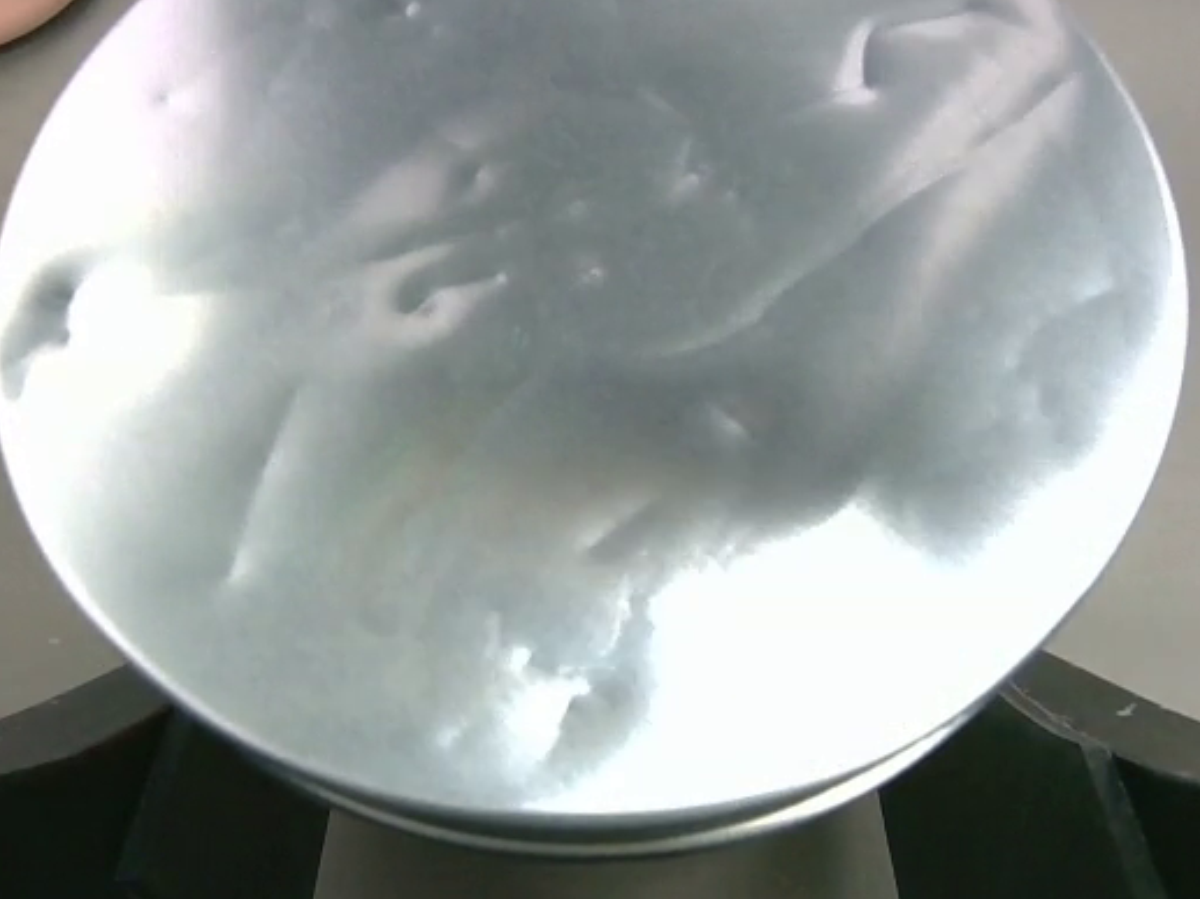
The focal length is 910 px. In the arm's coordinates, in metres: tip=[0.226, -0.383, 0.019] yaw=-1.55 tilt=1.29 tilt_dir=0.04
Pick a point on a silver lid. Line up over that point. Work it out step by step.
Silver lid: pixel (583, 356)
Going straight down, the gripper lands at: (604, 580)
Offset right in the image ≈ 0.004 m
Offset up in the image ≈ -0.011 m (measured in the arm's xy plane; from this camera angle, the point appears above the landing spot)
Image right, in the arm's axes = (cos(yaw), sin(yaw)) = (cos(-1.55), sin(-1.55)) = (0.021, -1.000)
Image up, in the arm's axes = (-sin(yaw), cos(yaw)) = (1.000, 0.021)
Move = offset right · image right + offset up · image up = 0.004 · (0.021, -1.000) + (-0.011) · (1.000, 0.021) = (-0.011, -0.004) m
New position = tip + move = (0.226, -0.383) + (-0.011, -0.004) = (0.215, -0.387) m
Distance to move = √((-0.011)² + (-0.004)²) = 0.012 m
Lined up before moving (within 0.02 m)? 0.012 < 0.02, so yes
